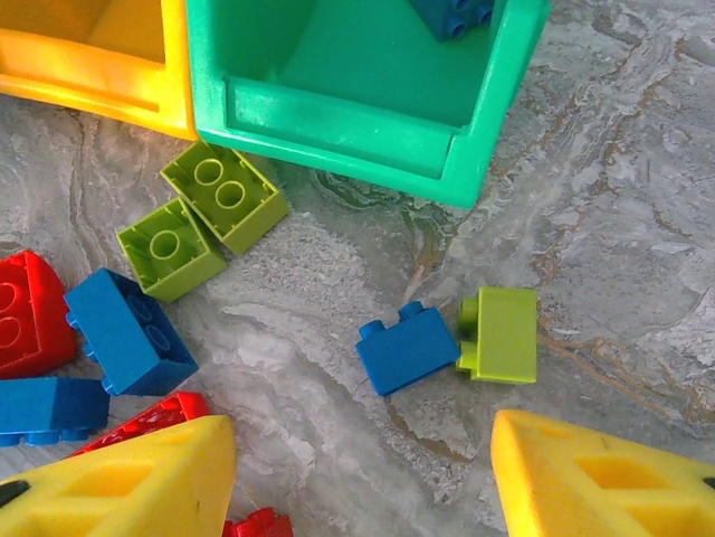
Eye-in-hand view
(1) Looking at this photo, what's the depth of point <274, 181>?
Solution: 21.1 centimetres
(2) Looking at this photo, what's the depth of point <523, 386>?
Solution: 17.1 centimetres
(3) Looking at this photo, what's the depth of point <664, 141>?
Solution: 19.5 centimetres
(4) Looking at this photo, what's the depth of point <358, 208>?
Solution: 20.2 centimetres
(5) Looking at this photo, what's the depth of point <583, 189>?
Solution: 19.3 centimetres
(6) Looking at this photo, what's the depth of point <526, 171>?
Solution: 19.8 centimetres
